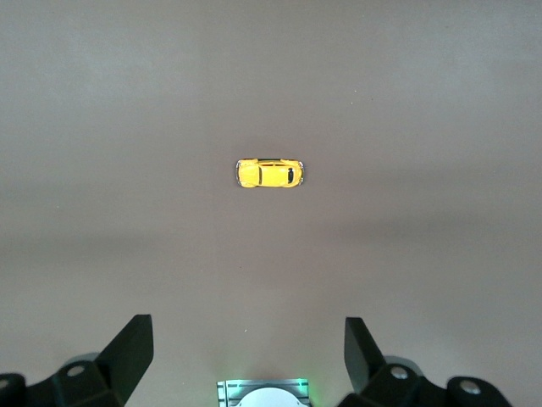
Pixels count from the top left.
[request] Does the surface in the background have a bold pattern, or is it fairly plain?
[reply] It's fairly plain, with only soft shadows and a few tiny specks.
[request] Find the distance between point (363,270) and the car at pixel (269,174). [m]
[reply] Just about 0.265 m.
[request] Distance of point (256,140) from the lens (m)?
[reply] Somewhere near 0.553 m.
[request] Compare the depth of point (363,270) and point (333,17); which is closer to the camera?
[reply] Point (333,17), I think.
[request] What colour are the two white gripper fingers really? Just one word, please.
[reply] Black
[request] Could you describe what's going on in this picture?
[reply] A small yellow toy car sits on its own on a plain grey surface. Black gripper fingers reach in from the lower left and lower right corners, and a rounded white part with a greenish glow around it shows at the bottom edge.
[request] Are the camera and the car at pixel (269,174) more than 1.2 m apart?
[reply] nope
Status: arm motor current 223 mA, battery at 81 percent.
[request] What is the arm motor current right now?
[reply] The arm motor current is 223 mA.
